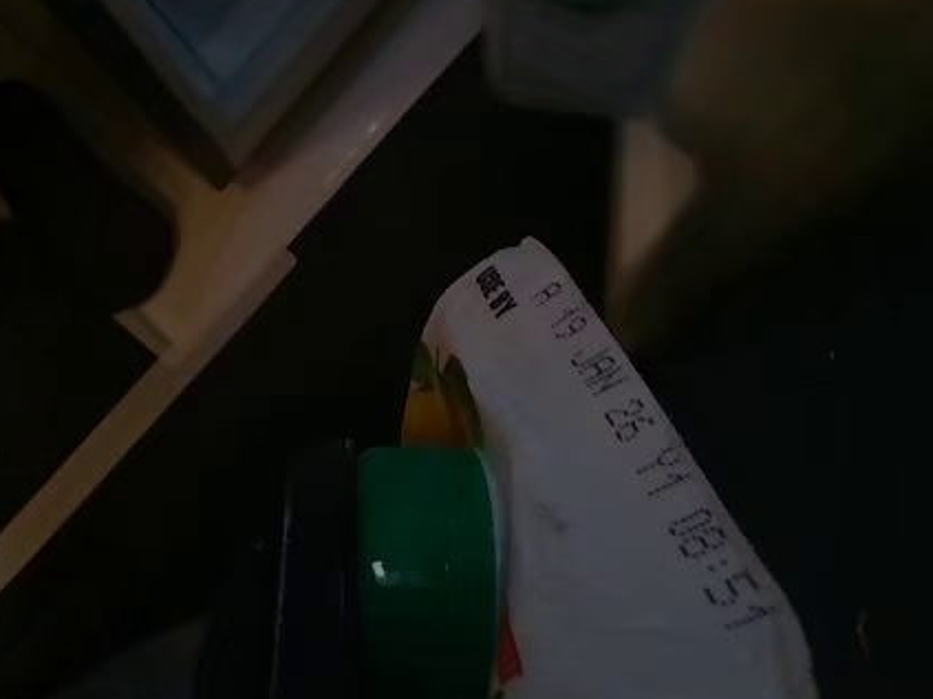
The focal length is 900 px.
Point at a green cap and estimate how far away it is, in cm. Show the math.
Position in the image: (431, 592)
Endpoints: (358, 592), (499, 592)
Size in pixels = 499 - 358 = 141 px
Real size ≈ 1.2 cm
Distance from the camera = focal length × real size / size in pixels = 900 × 1.2 / 141 = 7.7 cm
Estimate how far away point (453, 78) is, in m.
0.685
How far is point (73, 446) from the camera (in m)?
0.672
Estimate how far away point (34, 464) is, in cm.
67.5
